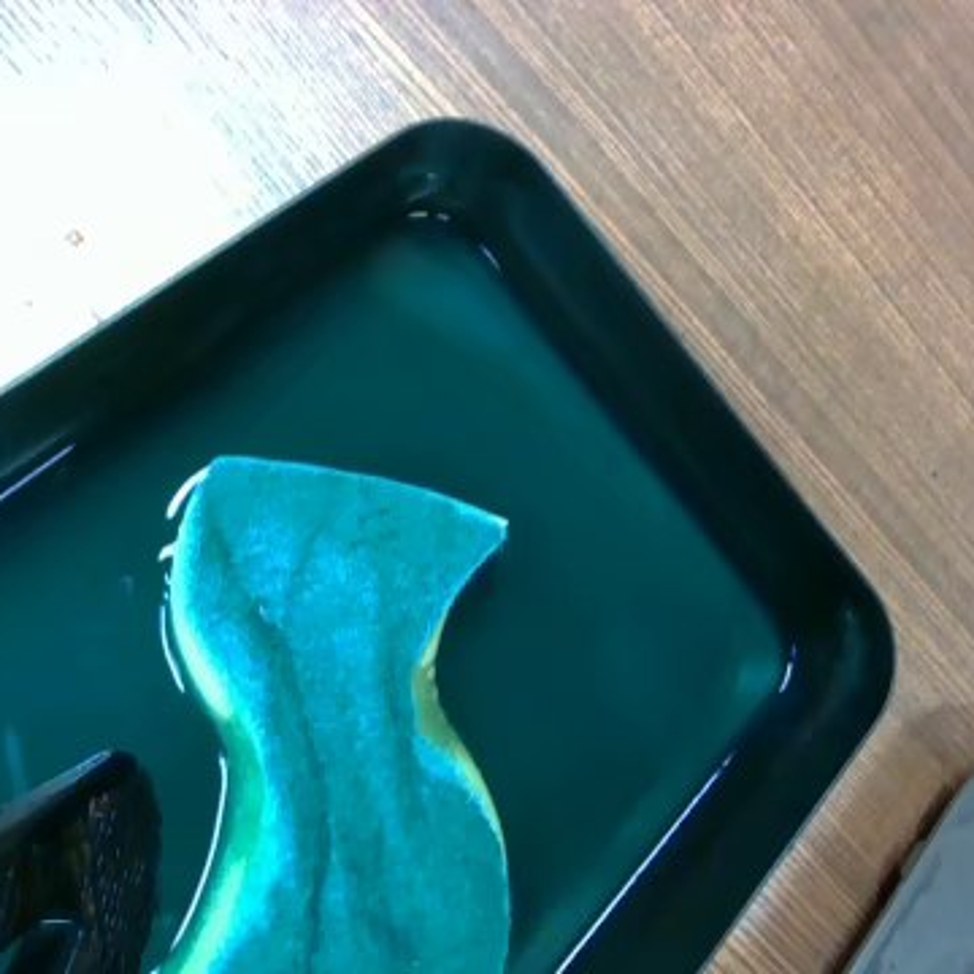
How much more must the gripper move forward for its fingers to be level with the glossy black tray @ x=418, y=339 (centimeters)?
Approximately 15.5 cm
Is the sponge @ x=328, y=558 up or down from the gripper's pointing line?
Down
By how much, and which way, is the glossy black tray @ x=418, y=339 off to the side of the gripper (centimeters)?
Left 4.7 cm
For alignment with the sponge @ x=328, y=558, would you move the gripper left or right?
Left
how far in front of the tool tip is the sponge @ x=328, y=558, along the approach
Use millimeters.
Approximately 86 mm
